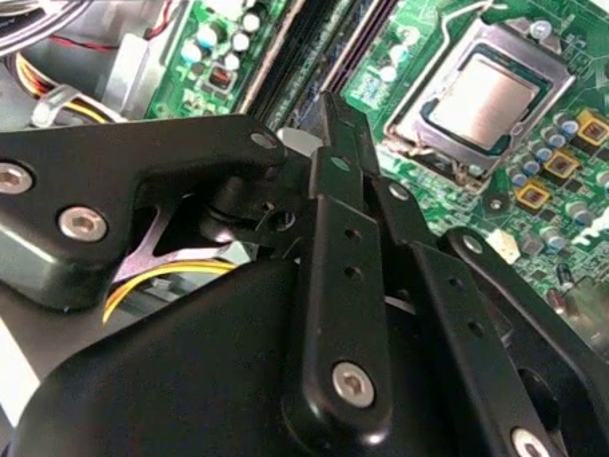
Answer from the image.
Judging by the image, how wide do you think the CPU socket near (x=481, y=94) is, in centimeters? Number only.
7
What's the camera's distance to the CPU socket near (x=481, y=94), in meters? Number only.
0.21
